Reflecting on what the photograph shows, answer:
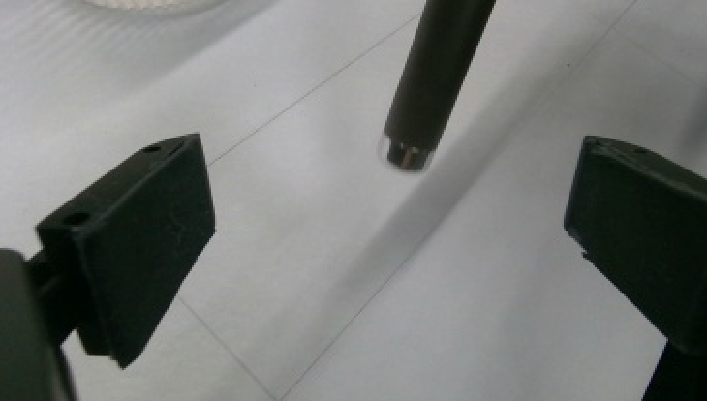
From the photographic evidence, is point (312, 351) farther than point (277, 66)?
No

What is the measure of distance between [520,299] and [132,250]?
160mm

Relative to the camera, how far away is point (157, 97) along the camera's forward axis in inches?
7.84

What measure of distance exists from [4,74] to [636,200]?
250 millimetres

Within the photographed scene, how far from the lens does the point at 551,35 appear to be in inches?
10.26

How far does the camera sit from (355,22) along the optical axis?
0.786 feet

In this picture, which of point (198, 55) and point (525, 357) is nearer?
point (525, 357)

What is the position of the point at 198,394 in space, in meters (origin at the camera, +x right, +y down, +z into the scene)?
(-0.055, 0.068, 0.149)

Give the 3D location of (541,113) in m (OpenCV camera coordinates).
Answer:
(0.104, -0.048, 0.230)

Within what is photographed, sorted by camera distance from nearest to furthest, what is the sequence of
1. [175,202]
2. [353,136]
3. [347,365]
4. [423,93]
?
[175,202]
[423,93]
[347,365]
[353,136]

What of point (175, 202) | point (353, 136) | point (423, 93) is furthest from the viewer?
point (353, 136)

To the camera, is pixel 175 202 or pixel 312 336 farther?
pixel 312 336

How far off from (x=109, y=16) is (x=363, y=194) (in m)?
0.16

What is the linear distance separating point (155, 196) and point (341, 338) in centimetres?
11.0

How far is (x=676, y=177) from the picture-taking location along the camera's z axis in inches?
2.91

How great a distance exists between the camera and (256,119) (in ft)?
0.66

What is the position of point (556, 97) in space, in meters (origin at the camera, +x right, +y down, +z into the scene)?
(0.116, -0.059, 0.237)

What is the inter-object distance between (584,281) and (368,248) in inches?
3.92

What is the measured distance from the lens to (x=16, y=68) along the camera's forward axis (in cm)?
19.5

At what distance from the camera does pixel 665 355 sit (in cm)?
17.8

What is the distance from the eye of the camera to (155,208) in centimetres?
7.3

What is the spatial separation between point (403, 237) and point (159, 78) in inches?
5.54

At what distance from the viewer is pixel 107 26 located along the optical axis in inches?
8.41
